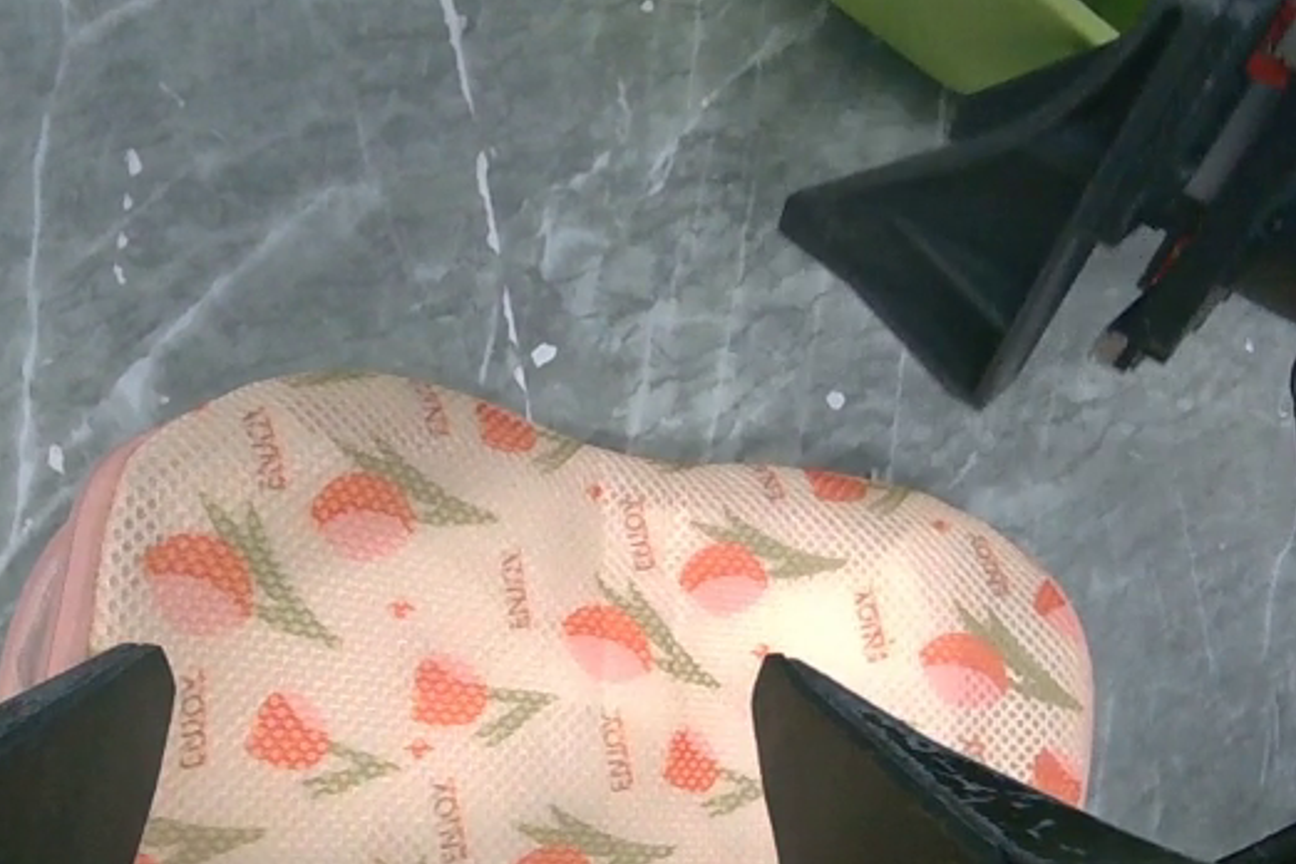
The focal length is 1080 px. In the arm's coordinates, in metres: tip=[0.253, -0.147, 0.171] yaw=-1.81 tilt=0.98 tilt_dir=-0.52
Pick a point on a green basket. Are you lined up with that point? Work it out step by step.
Green basket: pixel (984, 8)
Spot straight below the gripper: (297, 632)
Offset right in the image ≈ 0.209 m
Offset up in the image ≈ 0.192 m
Image right, in the arm's axes = (cos(yaw), sin(yaw)) = (cos(-1.81), sin(-1.81)) = (-0.237, -0.972)
Image up, in the arm's axes = (-sin(yaw), cos(yaw)) = (0.972, -0.237)
Move = offset right × image right + offset up × image up = 0.209 × (-0.237, -0.972) + 0.192 × (0.972, -0.237) = (0.137, -0.249) m
New position = tip + move = (0.253, -0.147) + (0.137, -0.249) = (0.390, -0.396) m
Length of the move = √(0.137² + (-0.249)²) = 0.284 m
Lined up (within 0.02 m)? 0.284 ≥ 0.02, so no
